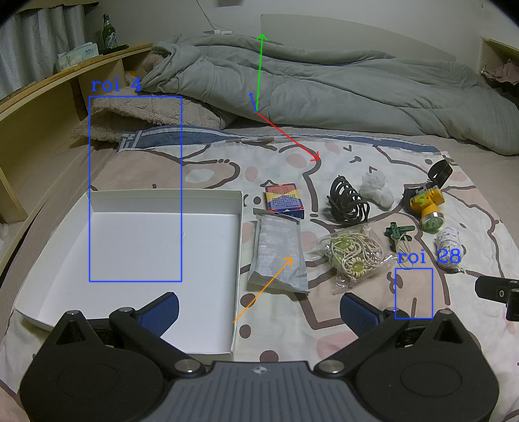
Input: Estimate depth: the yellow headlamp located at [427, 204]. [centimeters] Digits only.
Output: 38.0
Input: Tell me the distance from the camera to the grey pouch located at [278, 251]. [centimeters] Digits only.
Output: 33.1
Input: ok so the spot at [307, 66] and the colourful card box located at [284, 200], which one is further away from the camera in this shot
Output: spot at [307, 66]
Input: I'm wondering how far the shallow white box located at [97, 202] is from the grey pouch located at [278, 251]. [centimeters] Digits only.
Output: 36.2
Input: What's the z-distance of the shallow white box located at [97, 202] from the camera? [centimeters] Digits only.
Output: 40.5
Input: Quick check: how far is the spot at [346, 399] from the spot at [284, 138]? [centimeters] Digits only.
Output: 57.5
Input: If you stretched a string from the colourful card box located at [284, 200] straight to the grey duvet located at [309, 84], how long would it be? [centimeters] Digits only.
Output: 52.6
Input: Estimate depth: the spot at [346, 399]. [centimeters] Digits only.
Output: 4.1
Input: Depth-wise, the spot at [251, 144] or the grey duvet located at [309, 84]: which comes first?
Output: spot at [251, 144]
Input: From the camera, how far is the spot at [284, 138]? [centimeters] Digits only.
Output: 57.2
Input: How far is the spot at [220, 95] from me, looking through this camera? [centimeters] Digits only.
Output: 66.2
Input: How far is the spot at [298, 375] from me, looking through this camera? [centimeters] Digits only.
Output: 5.2
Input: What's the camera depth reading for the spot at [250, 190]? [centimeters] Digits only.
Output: 48.7
